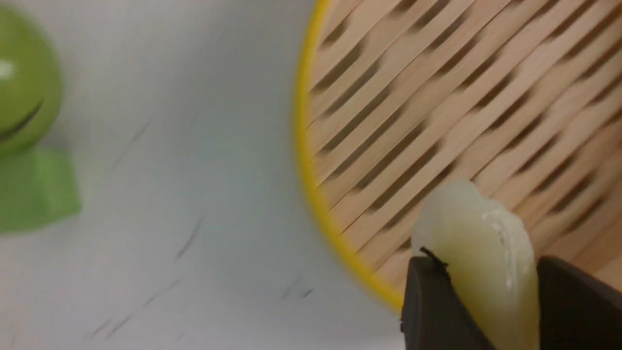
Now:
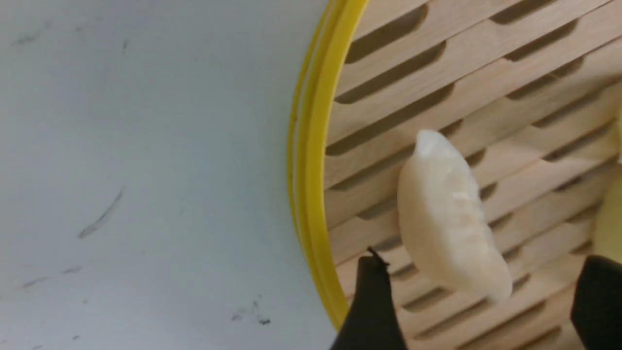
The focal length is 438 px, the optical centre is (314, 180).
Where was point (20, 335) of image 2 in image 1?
[151, 315]
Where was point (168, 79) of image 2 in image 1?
[205, 129]
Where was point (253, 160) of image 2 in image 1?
[268, 163]
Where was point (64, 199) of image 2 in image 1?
[161, 218]
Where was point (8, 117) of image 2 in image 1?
[121, 177]
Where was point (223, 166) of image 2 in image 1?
[250, 172]
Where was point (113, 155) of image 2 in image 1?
[184, 183]
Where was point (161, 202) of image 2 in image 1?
[218, 205]
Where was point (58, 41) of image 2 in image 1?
[140, 125]
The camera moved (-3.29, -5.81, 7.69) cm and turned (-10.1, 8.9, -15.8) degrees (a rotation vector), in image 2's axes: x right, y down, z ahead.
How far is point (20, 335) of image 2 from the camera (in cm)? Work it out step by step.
In image 1: (151, 315)
Lens distortion: small
Corrected for the turn = (151, 315) rotated by (10.1, -8.9, 15.8) degrees = (53, 181)
Parallax in y = 181 - 335 = -154 px
Pixels from centre = 181 - 180 = 1 px
Depth = (focal length * move down - pixels from centre * move ahead) / parallax = (438 * (-5.81) - 1 * 7.69) / (-154) = (-2544.78 - 7.69) / (-154) = -2552.47 / (-154) = 16.6 cm
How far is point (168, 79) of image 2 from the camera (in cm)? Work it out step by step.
In image 1: (205, 129)
Lens distortion: small
Corrected for the turn = (205, 129) rotated by (10.1, -8.9, 15.8) degrees = (155, 3)
Parallax in y = 3 - 79 = -76 px
Pixels from centre = 3 - 180 = -177 px
Depth = (focal length * move down - pixels from centre * move ahead) / parallax = (438 * (-5.81) - (-177) * 7.69) / (-76) = (-2544.78 - (-1361.13)) / (-76) = -1183.65 / (-76) = 15.6 cm
